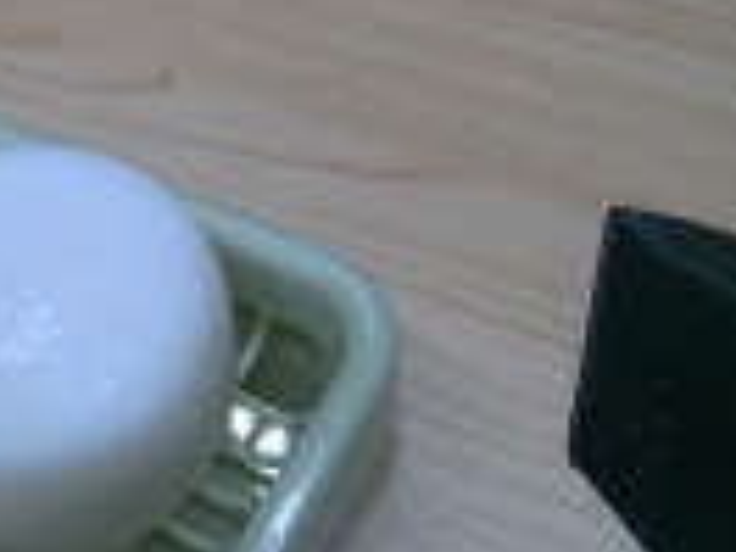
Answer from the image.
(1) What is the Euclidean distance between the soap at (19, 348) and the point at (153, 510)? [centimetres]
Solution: 3.2 cm.
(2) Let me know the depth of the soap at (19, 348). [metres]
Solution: 0.172 m.
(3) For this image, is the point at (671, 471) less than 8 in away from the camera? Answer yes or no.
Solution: Yes.
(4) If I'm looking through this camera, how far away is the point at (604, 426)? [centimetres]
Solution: 10.5 cm.
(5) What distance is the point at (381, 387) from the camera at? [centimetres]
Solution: 19.6 cm.
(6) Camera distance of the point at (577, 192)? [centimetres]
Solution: 26.2 cm.
